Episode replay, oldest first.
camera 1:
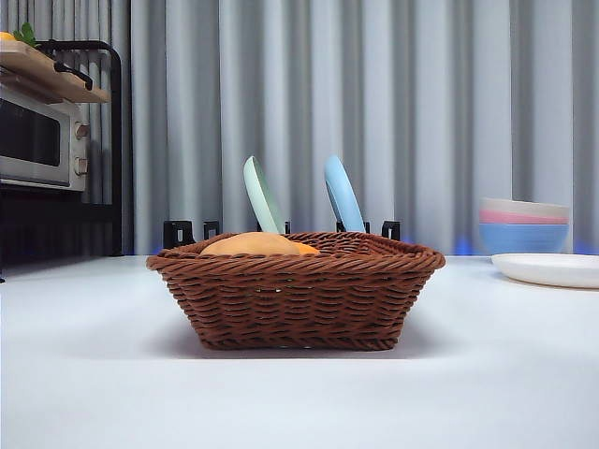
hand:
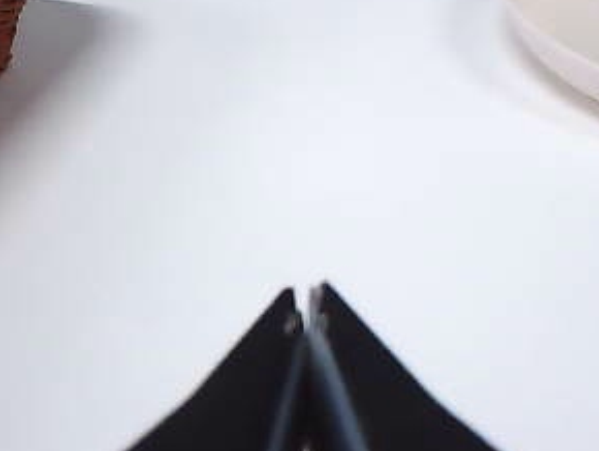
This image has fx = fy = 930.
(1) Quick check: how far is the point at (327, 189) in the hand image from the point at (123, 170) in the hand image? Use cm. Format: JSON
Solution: {"answer_cm": 7.7}
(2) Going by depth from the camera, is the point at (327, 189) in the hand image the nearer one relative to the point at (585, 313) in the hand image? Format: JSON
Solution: {"answer": false}
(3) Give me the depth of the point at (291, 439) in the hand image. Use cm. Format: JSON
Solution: {"answer_cm": 10.6}
